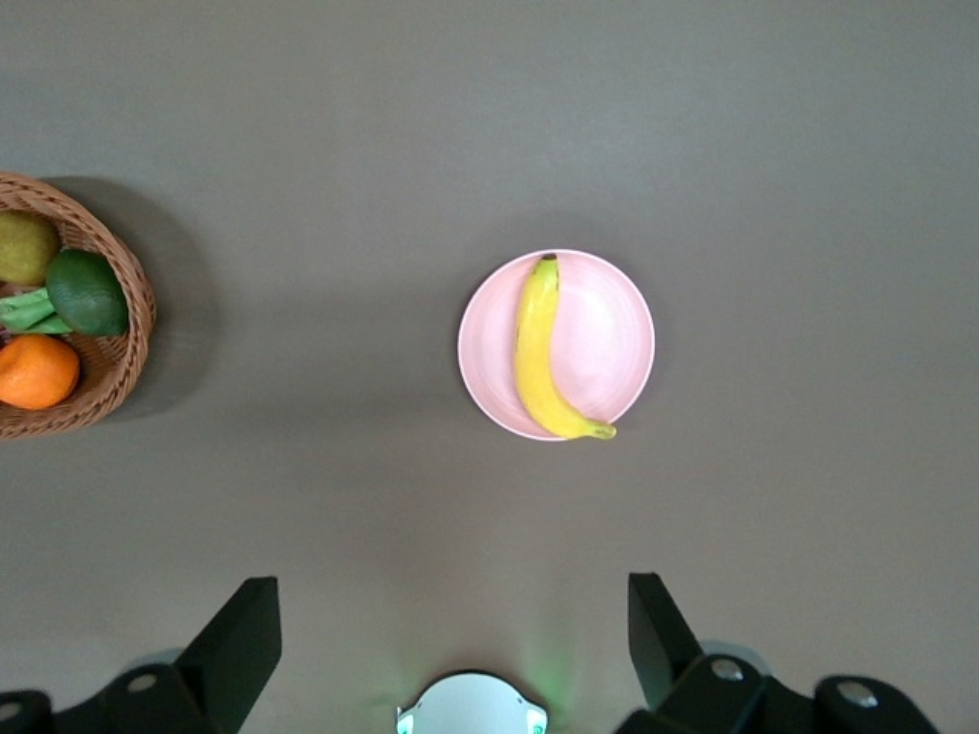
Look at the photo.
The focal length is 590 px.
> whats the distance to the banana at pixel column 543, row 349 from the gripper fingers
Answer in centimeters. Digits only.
43.3
